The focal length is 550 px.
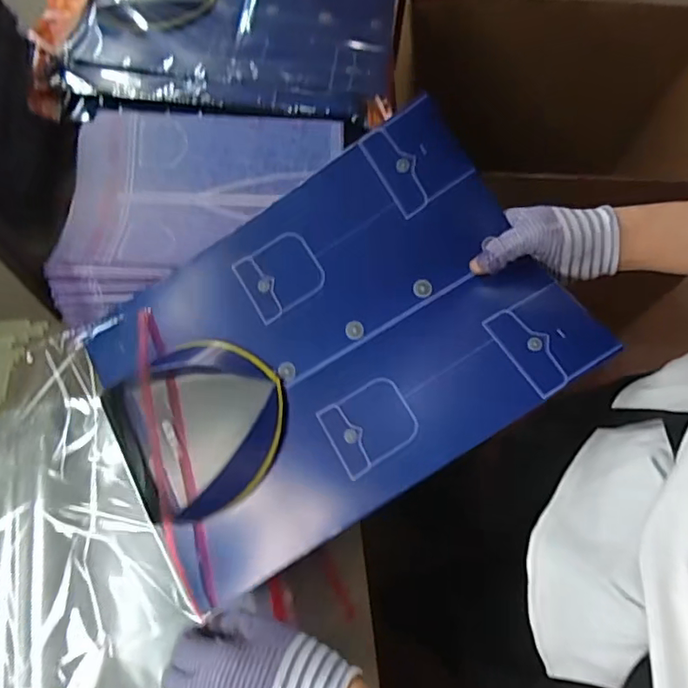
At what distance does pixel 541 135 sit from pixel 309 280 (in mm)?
973

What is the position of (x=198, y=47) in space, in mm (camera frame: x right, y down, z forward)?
(-193, -394, 732)

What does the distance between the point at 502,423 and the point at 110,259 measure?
413mm

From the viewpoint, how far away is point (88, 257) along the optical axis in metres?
0.561

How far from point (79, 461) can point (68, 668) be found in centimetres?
16.7

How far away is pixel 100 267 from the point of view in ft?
1.823

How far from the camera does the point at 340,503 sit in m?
0.433

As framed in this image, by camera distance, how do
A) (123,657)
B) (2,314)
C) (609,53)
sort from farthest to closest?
1. (609,53)
2. (2,314)
3. (123,657)

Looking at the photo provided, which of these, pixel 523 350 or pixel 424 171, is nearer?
pixel 523 350

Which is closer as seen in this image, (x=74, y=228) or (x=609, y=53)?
(x=74, y=228)

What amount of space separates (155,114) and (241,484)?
0.453 metres

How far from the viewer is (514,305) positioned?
0.447 metres

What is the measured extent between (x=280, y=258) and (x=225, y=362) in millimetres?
107

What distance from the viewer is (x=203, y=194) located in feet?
2.053

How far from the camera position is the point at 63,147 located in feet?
2.225

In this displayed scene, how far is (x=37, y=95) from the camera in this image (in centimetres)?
66.6

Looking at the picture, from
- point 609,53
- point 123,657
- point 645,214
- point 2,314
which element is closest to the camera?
point 645,214

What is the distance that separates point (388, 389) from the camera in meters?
0.458

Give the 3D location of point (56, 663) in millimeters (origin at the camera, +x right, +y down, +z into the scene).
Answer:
(-240, 266, 461)

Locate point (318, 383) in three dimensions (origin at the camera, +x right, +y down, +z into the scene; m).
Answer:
(-0.022, 0.034, 0.475)

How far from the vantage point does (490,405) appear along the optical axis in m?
0.426

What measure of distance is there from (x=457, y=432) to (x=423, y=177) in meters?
0.218
